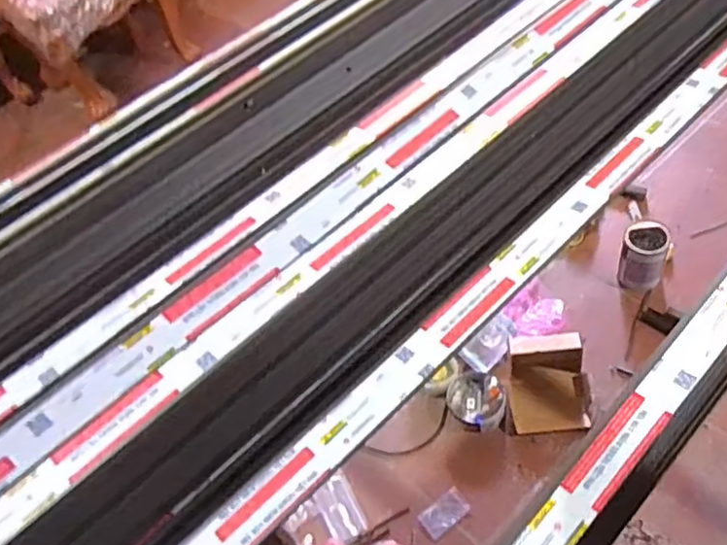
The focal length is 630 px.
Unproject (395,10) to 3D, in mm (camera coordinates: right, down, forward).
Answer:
(57, -421, 1068)

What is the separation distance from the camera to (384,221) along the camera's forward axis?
0.718 meters

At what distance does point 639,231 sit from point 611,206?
232 mm

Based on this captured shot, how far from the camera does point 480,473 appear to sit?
1458mm

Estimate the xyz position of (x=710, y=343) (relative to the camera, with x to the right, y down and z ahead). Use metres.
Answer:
(0.342, 0.069, 0.577)

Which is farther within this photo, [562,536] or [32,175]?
[32,175]

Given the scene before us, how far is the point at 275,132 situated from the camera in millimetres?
962

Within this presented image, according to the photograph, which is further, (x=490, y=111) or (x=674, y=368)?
(x=490, y=111)

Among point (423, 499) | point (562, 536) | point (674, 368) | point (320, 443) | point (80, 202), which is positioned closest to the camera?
point (562, 536)

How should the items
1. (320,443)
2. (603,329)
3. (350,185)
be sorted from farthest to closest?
(603,329) > (350,185) > (320,443)

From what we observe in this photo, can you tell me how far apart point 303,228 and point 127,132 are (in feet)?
1.211

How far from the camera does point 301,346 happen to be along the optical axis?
68.7 centimetres

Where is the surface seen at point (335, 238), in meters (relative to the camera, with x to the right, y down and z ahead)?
(-0.028, -0.036, 0.717)

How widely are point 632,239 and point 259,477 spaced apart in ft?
4.481

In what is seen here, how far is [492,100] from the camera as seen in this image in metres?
0.810

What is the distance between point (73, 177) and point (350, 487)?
0.923 m

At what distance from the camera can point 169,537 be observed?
63.2 centimetres

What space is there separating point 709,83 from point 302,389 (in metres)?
0.721

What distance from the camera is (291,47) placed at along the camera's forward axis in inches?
41.39

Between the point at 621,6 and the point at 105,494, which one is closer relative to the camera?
the point at 105,494

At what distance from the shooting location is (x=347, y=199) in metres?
0.739

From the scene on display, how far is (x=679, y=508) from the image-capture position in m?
1.310

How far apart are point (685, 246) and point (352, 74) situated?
4.347 feet
